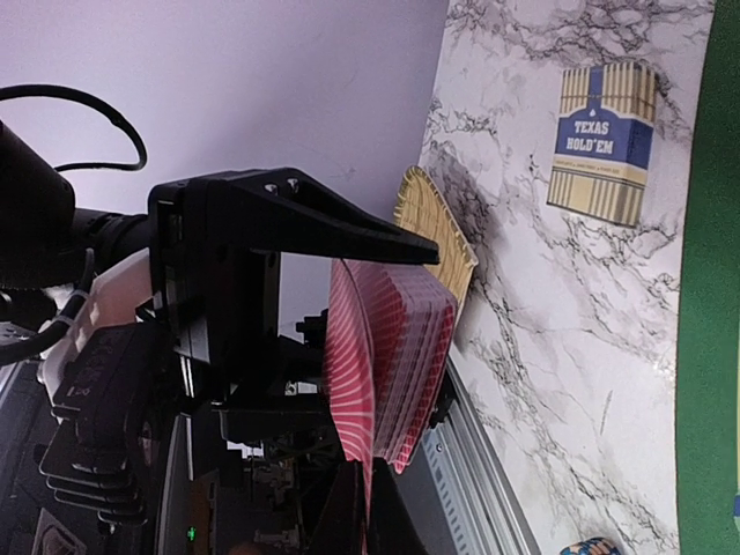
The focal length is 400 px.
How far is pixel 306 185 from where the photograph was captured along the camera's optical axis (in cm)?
16.2

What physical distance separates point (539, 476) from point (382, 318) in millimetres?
221

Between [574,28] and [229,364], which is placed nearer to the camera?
[229,364]

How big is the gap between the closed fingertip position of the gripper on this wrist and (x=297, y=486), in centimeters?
336.9

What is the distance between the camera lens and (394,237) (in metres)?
0.138

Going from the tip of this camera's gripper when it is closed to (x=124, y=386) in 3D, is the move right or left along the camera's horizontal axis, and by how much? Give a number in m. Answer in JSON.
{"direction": "left", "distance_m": 0.055}

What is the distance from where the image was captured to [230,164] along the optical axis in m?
0.534

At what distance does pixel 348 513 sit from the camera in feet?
0.222

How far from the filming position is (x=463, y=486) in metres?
0.352

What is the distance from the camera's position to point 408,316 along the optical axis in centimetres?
10.5

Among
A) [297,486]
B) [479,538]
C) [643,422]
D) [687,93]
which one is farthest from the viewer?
[297,486]

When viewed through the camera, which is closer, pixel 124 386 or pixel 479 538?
pixel 124 386

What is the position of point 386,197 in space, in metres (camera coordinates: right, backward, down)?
(0.041, -0.602, -0.119)

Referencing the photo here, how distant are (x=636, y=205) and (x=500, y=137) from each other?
0.173 m

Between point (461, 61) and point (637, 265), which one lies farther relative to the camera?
point (461, 61)

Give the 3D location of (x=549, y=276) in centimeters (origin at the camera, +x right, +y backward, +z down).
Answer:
(13.4, -26.1, 0.1)

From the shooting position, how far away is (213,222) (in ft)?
0.407

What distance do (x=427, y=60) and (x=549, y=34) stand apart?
0.908 feet

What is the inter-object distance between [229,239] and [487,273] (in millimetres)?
271

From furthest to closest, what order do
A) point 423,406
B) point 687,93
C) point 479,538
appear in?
point 479,538, point 687,93, point 423,406

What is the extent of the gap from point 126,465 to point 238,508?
11.728ft

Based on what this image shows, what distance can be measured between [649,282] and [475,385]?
212 mm

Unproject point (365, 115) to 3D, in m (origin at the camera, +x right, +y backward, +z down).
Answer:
(0.008, -0.526, -0.223)

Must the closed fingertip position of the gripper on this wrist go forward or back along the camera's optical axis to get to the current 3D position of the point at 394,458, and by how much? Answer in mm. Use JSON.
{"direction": "forward", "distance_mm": 29}

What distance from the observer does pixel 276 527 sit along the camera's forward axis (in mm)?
2726

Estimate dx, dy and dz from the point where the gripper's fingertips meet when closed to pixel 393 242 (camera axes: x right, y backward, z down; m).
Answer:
(0.010, -0.040, -0.063)

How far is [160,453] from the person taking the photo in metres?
0.095
